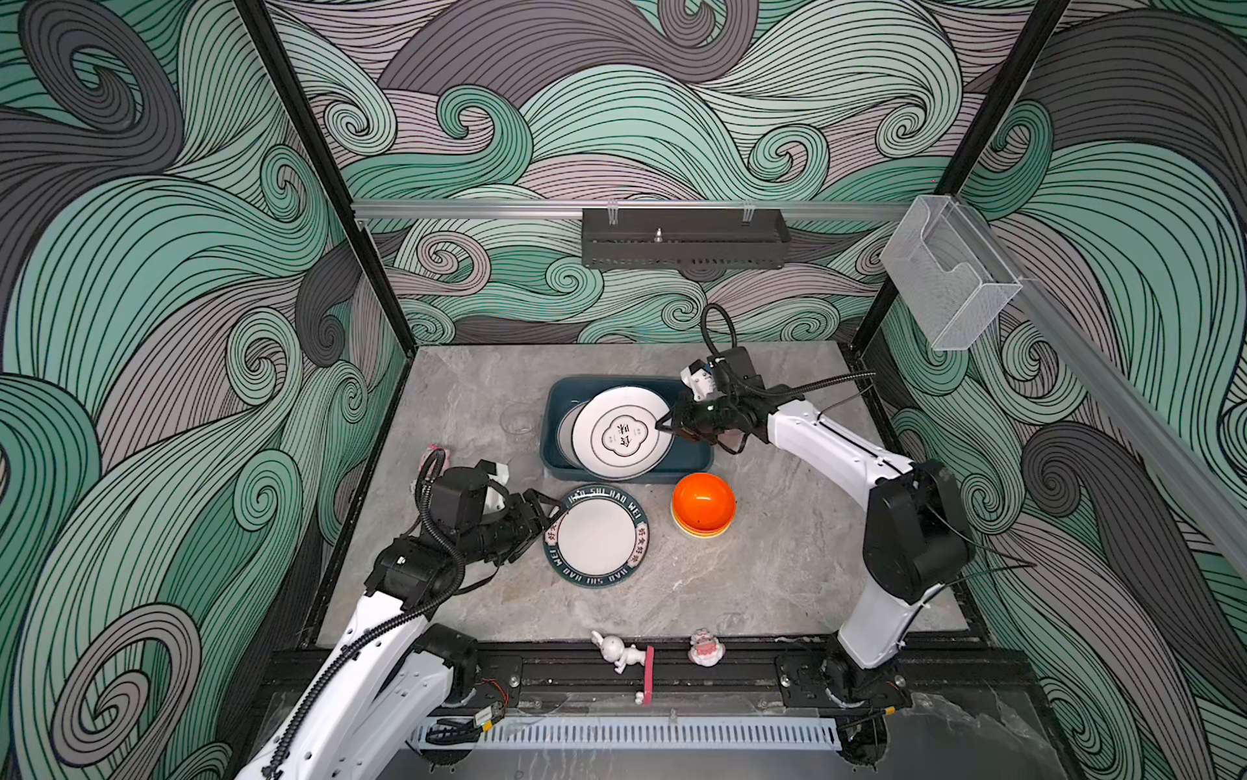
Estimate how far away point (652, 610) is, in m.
0.825
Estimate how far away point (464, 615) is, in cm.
81.7
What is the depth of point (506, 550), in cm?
65.7
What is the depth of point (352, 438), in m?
1.021
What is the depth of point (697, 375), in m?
0.856
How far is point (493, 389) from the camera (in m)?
1.164
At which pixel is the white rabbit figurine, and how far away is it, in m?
(613, 649), 0.752 m
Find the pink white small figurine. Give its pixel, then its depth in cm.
(706, 649), 74.7 cm
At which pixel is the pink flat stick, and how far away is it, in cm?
(649, 651), 74.3 cm
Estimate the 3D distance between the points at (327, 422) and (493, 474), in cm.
45.0
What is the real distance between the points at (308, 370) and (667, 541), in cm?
74.8
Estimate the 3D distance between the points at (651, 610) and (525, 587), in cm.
22.7
